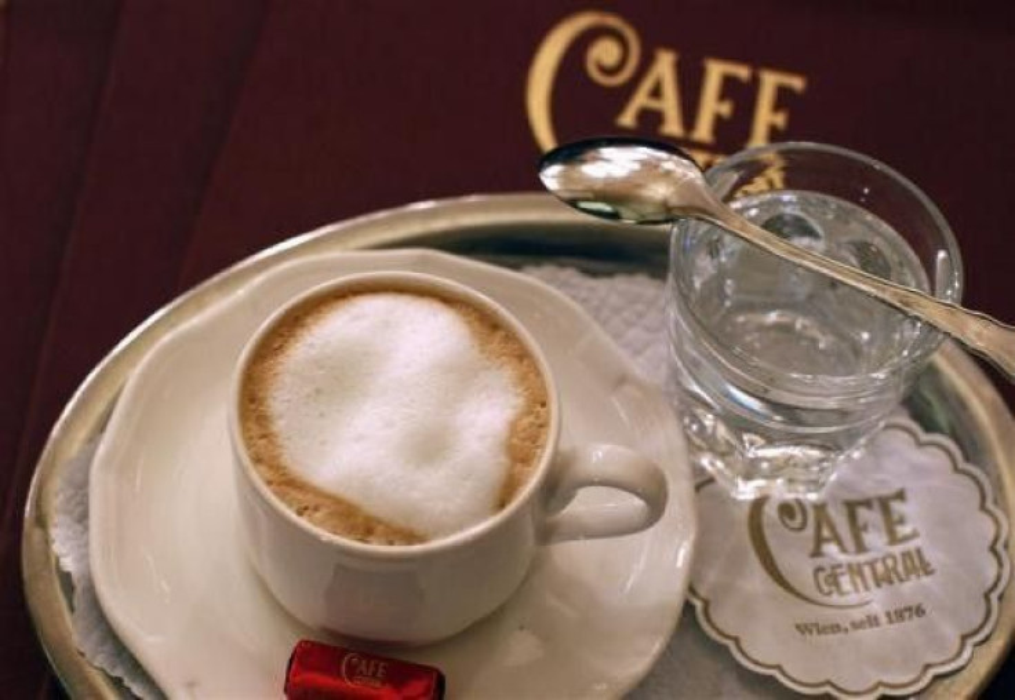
**What is the distance between the camera and the paper doily coaster near x=857, y=572, in cm?**
49.1 centimetres

**What is the distance between the camera and the drinking glass near x=795, y=320, in cm?**
53.6 centimetres

**What is the distance between the camera and the cup handle near x=608, y=477, in cm?**
44.2 centimetres

**What is the distance between the camera and the white coffee cup near x=444, y=561, in cm?**
42.4 centimetres

